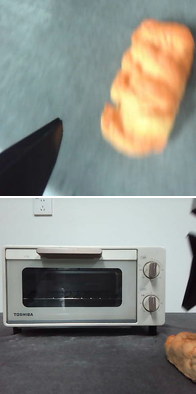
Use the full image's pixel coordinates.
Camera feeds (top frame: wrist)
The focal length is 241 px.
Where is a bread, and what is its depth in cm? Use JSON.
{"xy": [150, 84], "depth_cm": 18.1}
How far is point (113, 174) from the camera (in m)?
0.221
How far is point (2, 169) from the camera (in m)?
0.076
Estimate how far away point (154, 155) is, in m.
0.213
